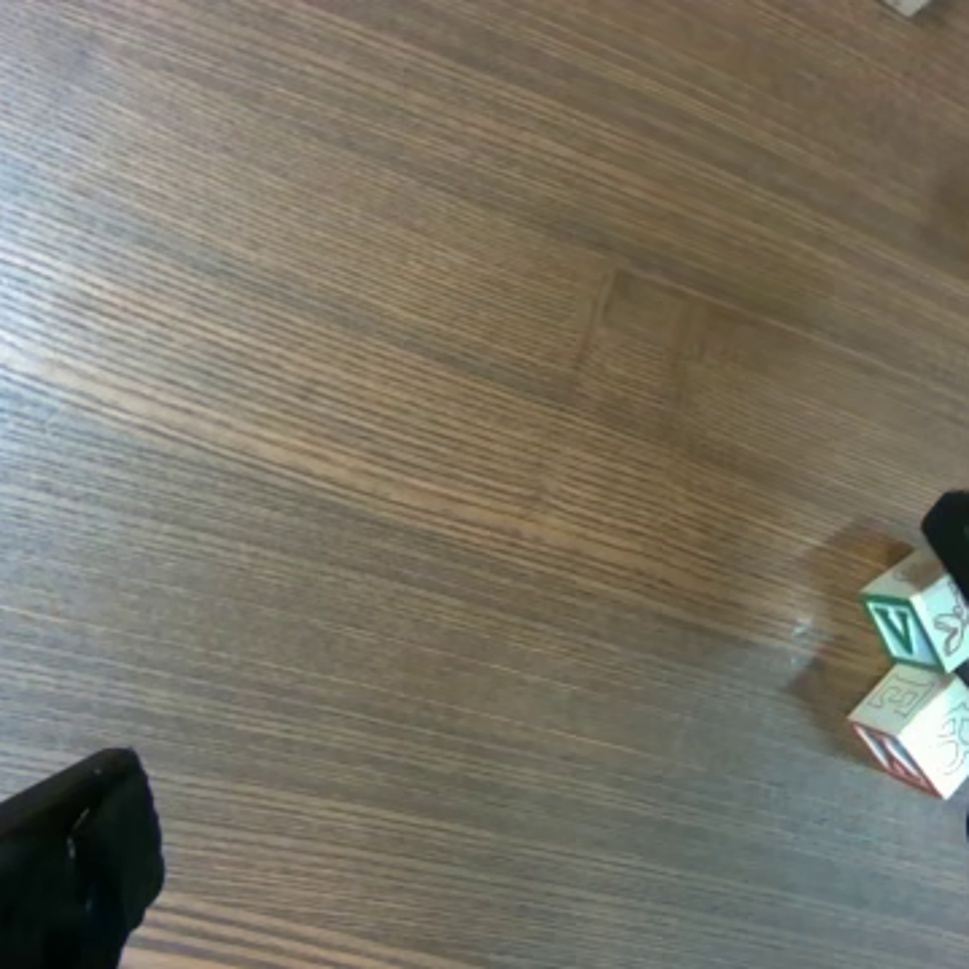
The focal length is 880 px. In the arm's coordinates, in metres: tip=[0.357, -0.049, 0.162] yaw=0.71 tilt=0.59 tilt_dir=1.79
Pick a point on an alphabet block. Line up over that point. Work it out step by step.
Alphabet block: at (924, 676)
Spot straight below the gripper: (399, 632)
Error right in the picture: about 0.171 m
Error up in the picture: about -0.018 m
Picture right, in the arm's axes = (cos(yaw), sin(yaw)) = (cos(0.71), sin(0.71)) = (0.758, 0.652)
Picture up, in the arm's axes = (-sin(yaw), cos(yaw)) = (-0.652, 0.758)
Move = error right * picture right + error up * picture up = 0.171 * (0.758, 0.652) + (-0.018) * (-0.652, 0.758) = (0.141, 0.098) m
Goal = tip + move = (0.357, -0.049) + (0.141, 0.098) = (0.498, 0.049) m
Distance to move = sqrt(0.141^2 + 0.098^2) = 0.172 m
Lined up to begin with (within 0.02 m)? 0.172 >= 0.02, so no
